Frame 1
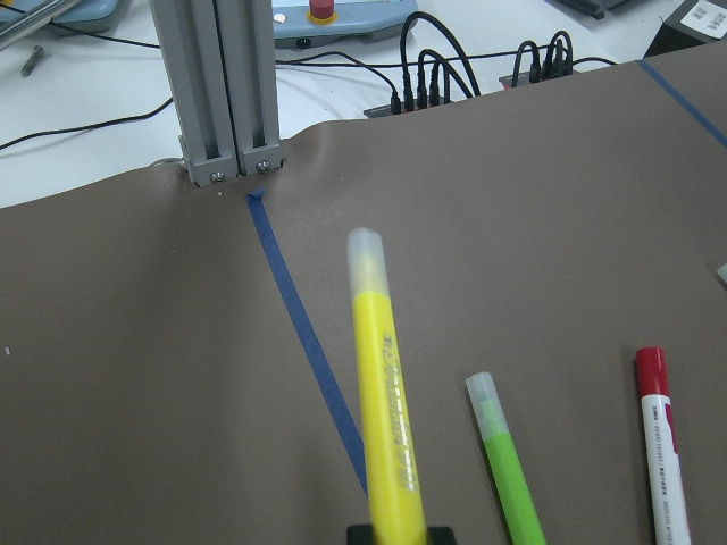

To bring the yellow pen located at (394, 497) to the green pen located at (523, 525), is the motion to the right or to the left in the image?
Right.
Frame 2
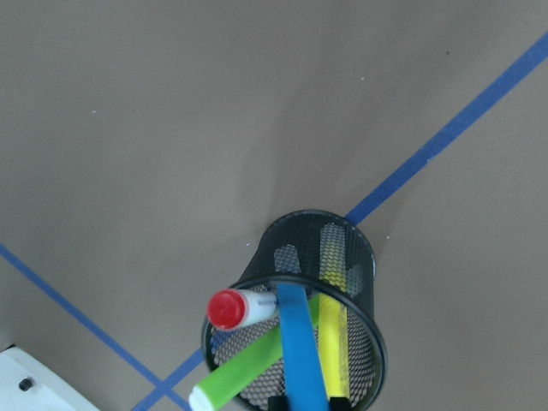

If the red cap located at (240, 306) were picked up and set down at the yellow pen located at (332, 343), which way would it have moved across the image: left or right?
Right.
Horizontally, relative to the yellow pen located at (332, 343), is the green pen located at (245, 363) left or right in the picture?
Left.
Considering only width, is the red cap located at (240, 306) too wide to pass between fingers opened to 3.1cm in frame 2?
No.
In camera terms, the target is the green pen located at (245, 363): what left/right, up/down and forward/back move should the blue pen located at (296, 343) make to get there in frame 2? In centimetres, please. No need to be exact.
Left 2cm, then down 1cm, then forward 0cm.
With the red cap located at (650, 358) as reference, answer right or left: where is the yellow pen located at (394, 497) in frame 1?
Left.
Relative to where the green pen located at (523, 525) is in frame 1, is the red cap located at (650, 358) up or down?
Up.
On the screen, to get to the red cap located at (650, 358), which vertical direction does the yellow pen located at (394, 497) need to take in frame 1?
Up.
